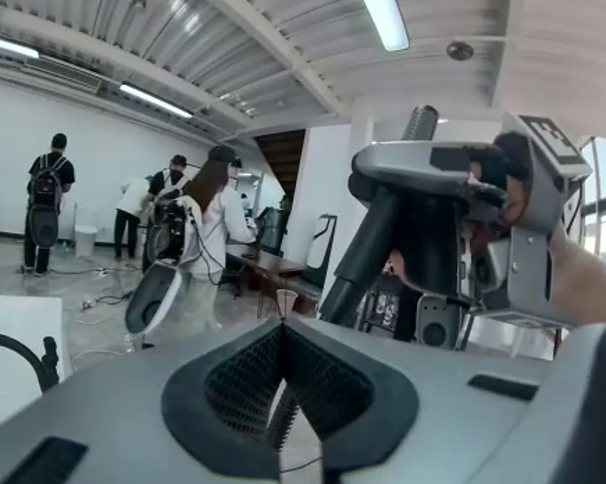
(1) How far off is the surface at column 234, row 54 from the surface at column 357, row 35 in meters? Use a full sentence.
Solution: The distance of the surface at column 357, row 35 from the surface at column 234, row 54 is about 1.31 m.
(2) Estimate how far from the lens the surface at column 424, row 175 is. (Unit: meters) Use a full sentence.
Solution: The scene depth at the surface at column 424, row 175 is 0.12 m.
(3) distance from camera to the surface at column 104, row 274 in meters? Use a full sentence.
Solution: From the viewpoint of this photo, the surface at column 104, row 274 is 1.99 m away.
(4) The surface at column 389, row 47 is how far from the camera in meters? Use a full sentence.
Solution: The picture puts the surface at column 389, row 47 at a depth of 1.10 m.
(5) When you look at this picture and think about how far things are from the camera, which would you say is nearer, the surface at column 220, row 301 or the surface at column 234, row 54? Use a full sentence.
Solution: Of the surface at column 234, row 54 and the surface at column 220, row 301, the one nearer the lens is the surface at column 234, row 54.
